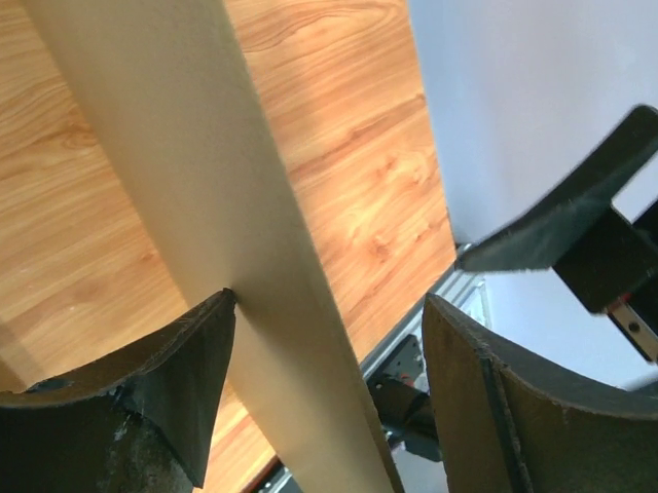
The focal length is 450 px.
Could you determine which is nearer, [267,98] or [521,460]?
[521,460]

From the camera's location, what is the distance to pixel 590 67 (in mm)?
504

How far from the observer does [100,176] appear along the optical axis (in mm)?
314

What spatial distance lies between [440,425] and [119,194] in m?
0.287

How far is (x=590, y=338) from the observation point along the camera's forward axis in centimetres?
70.9

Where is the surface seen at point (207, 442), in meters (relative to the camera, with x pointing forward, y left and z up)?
(0.116, 0.032, -0.052)

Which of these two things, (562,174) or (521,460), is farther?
(562,174)

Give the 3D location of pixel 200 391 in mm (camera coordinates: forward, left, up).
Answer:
(108, 31, -36)

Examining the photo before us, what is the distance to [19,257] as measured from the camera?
285 mm

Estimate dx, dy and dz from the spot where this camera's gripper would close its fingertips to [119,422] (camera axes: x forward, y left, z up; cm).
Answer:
(-8.2, 3.1, -0.8)

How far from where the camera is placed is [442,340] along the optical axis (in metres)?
0.122

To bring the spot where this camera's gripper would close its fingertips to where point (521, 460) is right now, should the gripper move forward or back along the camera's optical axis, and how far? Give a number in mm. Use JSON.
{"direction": "back", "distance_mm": 77}

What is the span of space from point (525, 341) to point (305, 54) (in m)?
0.635

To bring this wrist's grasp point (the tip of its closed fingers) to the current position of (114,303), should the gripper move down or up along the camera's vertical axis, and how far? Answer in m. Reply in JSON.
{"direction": "down", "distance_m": 0.024}

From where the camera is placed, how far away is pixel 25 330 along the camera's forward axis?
29.3cm

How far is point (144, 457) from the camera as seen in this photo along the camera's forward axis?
7.6 centimetres

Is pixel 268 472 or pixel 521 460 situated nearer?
pixel 521 460

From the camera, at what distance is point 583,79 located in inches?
20.22

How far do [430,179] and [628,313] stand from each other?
401mm

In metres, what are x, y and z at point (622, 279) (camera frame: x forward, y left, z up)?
(0.233, -0.155, -0.018)

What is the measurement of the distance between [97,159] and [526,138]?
521 mm

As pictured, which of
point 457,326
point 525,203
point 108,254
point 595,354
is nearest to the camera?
point 457,326

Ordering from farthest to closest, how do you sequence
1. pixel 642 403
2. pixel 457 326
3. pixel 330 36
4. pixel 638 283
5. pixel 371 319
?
pixel 371 319
pixel 330 36
pixel 638 283
pixel 457 326
pixel 642 403

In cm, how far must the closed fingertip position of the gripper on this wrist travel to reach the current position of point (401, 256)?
45.1

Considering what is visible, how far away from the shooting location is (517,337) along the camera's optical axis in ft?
2.646

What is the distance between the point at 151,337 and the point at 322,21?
0.420 metres

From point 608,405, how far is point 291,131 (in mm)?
400
